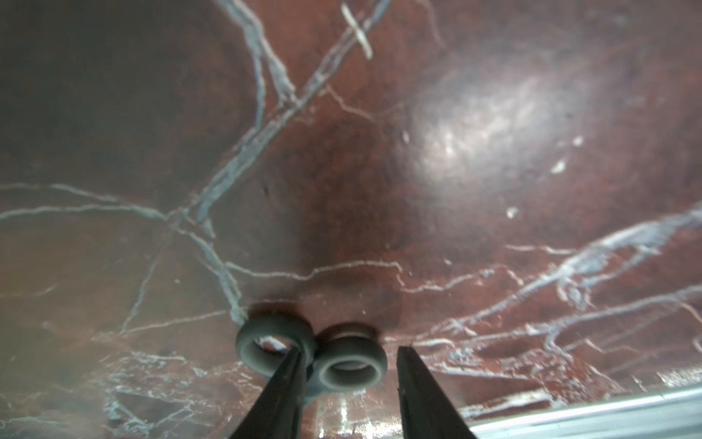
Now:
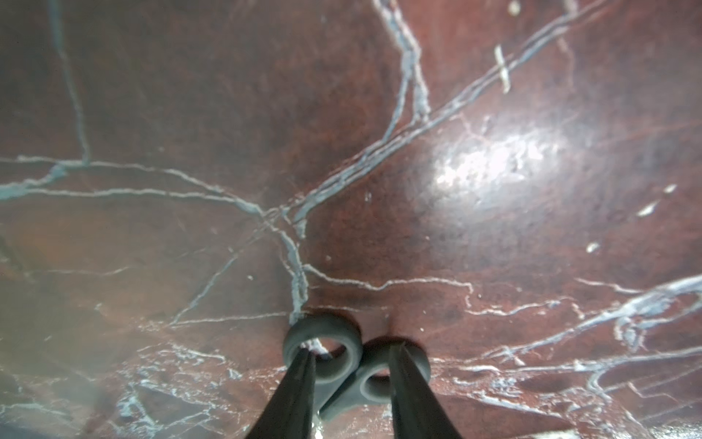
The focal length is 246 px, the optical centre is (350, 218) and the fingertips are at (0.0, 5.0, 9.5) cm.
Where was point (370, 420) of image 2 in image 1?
[344, 400]
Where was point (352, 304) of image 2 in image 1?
[286, 296]
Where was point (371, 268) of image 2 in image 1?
[293, 259]
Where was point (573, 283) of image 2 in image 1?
[503, 250]
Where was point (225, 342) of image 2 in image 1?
[179, 345]
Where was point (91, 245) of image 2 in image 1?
[12, 268]
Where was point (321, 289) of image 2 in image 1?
[251, 284]
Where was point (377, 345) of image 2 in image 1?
[327, 334]
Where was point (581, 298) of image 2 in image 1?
[515, 264]
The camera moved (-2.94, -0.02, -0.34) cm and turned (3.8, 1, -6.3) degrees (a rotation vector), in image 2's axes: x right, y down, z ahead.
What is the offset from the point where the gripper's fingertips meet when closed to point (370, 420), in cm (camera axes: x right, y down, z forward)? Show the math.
Same point in image 1: (344, 400)
Lens distortion: small
Without the rotation = (344, 400) rotated by (-3.8, -1, 6.3) degrees = (317, 425)
Disparity in x = 317 - 370 = -53 px
Pixels from centre = 317 - 350 = -33 px
Depth = (focal length * move right - pixels from centre * move ahead) / disparity = (246 * (-2.94) - (-33) * (-0.34)) / (-53) = (-723.24 - 11.22) / (-53) = -734.46 / (-53) = 13.9 cm
Right of the camera ~ 1.1 cm
Down from the camera ~ 10.8 cm
From the fingertips = (right, down, depth) - fingertips = (1.1, 10.8, 13.9) - (0.0, 5.0, 9.5) = (1.1, 5.8, 4.4) cm
Between the fingers? no
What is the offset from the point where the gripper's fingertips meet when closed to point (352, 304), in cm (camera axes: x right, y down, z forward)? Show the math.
Same point in image 1: (286, 296)
Lens distortion: small
Without the rotation = (286, 296) rotated by (-3.8, -1, 6.3) degrees = (271, 307)
Disparity in x = 271 - 352 = -81 px
Pixels from centre = 271 - 350 = -79 px
Depth = (focal length * move right - pixels from centre * move ahead) / disparity = (246 * (-2.94) - (-79) * (-0.34)) / (-81) = (-723.24 - 26.86) / (-81) = -750.1 / (-81) = 9.3 cm
Right of the camera ~ 0.1 cm
Down from the camera ~ 3.0 cm
From the fingertips = (right, down, depth) - fingertips = (0.1, 3.0, 9.3) - (0.0, 5.0, 9.5) = (0.1, -2.0, -0.2) cm
Between the fingers? no
